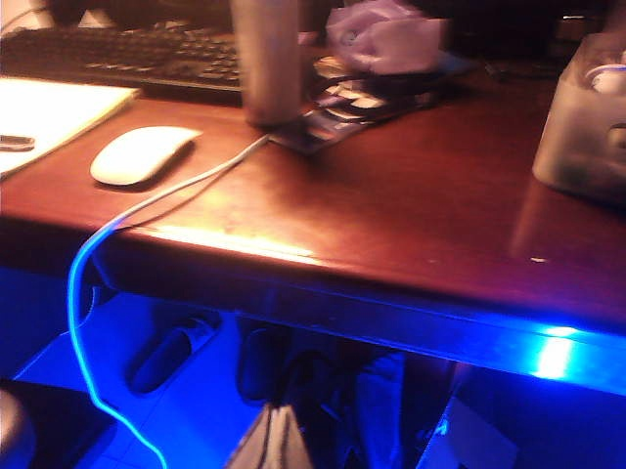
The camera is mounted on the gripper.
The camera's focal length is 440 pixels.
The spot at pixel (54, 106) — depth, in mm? 527
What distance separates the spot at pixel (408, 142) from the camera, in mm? 463
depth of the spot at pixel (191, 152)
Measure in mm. 446
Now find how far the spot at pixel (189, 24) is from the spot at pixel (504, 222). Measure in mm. 680
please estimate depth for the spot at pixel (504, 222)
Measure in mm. 344
